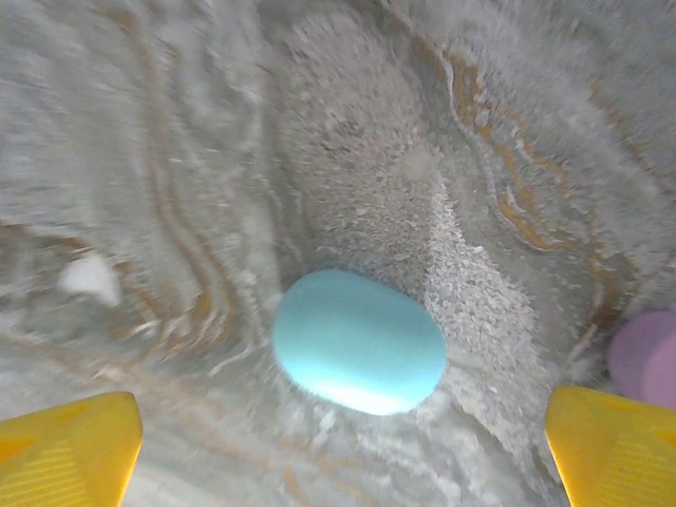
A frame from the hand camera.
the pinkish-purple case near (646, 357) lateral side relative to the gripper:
right
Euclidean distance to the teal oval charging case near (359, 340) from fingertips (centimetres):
4.0
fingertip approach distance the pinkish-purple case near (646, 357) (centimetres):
4.5
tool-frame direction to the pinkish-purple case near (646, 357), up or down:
down
